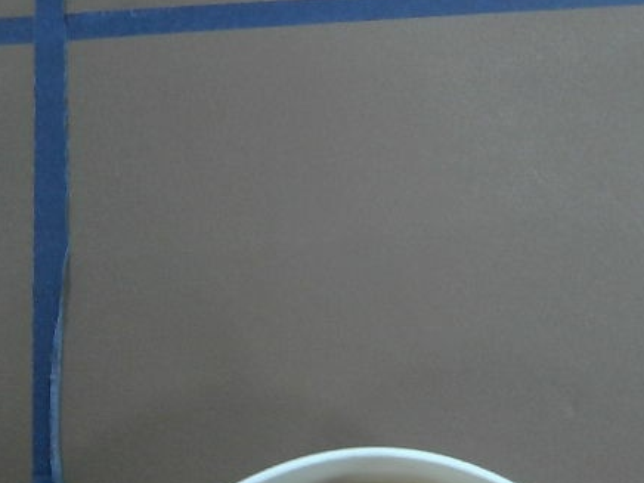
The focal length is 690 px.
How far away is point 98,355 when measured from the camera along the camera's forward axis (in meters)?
0.19

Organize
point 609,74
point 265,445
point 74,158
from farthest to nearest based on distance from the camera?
point 609,74
point 74,158
point 265,445

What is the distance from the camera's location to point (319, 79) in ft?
0.73

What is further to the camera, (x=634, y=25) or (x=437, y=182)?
(x=634, y=25)

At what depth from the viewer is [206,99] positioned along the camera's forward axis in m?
0.22

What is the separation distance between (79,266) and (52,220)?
1.6 centimetres

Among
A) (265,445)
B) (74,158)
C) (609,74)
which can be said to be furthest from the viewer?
(609,74)

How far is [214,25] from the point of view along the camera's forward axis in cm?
22.6

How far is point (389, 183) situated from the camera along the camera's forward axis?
8.37 inches

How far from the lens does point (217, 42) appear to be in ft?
0.73

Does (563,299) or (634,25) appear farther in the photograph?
(634,25)

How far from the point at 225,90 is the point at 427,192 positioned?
7.2cm

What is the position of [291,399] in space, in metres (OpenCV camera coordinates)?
(-0.008, 0.044, 0.190)

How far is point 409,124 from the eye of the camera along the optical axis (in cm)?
22.0

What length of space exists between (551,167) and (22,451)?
17.5 cm

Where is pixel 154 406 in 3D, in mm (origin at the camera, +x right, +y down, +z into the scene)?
(-46, 45, 186)

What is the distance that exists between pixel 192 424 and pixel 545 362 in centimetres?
10.2

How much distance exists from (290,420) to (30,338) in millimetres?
75

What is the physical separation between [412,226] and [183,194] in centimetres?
7.0

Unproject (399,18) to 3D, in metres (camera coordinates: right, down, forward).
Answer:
(0.026, -0.075, 0.232)

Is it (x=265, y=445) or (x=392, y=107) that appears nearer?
(x=265, y=445)

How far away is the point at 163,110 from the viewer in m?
0.21

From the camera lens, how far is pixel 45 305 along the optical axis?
0.19 m
